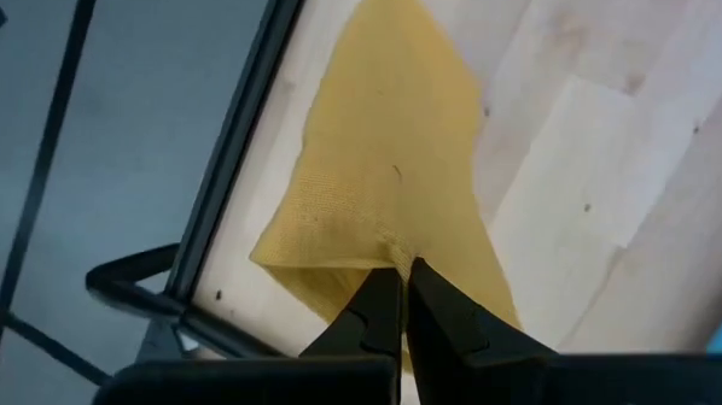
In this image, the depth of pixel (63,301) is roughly 117.3 centimetres.
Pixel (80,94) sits 106.1 centimetres from the camera.
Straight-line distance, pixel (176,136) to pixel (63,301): 66.1 centimetres.
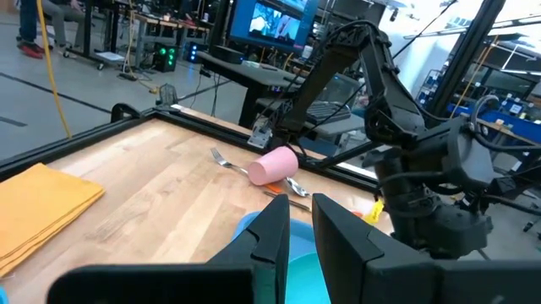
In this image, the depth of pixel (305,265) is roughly 41.1 centimetres.
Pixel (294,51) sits 156.9 centimetres from the camera.
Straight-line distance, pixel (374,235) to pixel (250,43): 131.3 centimetres.
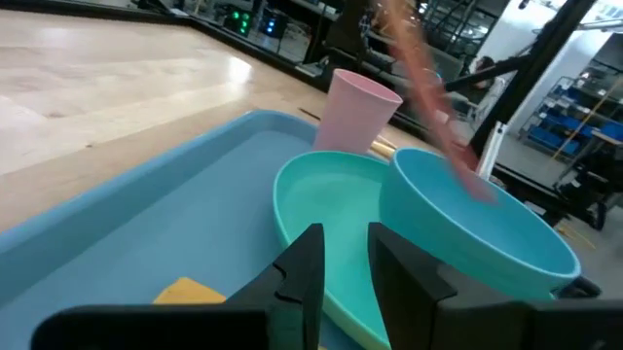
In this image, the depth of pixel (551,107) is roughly 451.5 centimetres.
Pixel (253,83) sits 56.5 centimetres from the camera.
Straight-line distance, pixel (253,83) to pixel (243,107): 13.9 centimetres.
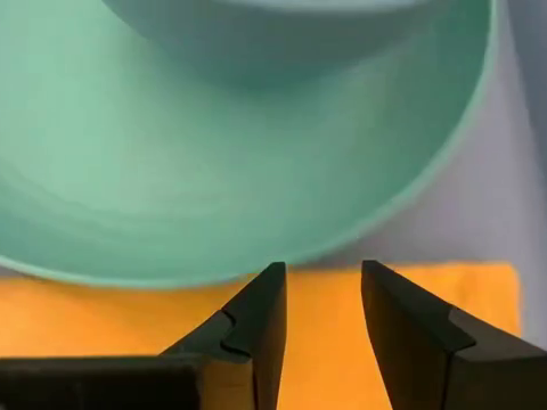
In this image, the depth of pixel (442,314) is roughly 6.9 centimetres.
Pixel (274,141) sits 14.9 centimetres from the camera.
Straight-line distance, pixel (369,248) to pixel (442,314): 7.7 centimetres.
